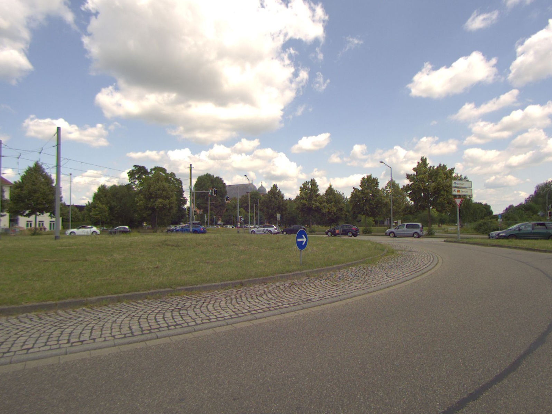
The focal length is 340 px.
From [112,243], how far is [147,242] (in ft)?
5.09

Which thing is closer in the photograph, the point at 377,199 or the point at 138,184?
the point at 377,199

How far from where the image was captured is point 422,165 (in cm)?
4859

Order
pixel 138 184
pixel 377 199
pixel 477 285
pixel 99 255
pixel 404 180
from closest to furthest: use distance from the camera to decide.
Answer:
pixel 477 285
pixel 99 255
pixel 404 180
pixel 377 199
pixel 138 184

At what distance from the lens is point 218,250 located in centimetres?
1217

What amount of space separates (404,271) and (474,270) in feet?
7.41

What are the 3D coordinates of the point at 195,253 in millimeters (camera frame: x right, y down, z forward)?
(-2719, 1524, 11415)

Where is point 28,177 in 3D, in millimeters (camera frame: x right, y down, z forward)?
(-40870, -4717, 54857)

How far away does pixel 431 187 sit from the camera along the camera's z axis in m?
44.8

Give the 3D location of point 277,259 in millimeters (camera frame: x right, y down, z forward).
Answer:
(51, 1505, 10148)

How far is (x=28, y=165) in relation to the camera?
5628 centimetres

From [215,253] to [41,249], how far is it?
644 cm

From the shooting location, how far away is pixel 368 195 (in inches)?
2083

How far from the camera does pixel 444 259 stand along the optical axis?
12452mm

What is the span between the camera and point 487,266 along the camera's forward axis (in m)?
10.9

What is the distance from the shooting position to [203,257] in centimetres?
1030

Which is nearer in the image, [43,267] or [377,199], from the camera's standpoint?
[43,267]

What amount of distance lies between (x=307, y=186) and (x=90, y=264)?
53670 mm

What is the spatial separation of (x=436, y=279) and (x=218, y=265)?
5.40m

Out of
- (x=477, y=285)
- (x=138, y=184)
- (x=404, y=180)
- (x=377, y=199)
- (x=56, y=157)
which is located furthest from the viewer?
(x=138, y=184)

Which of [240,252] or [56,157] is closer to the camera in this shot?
[240,252]

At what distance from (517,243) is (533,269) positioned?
40.1ft

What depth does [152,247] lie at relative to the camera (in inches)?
517
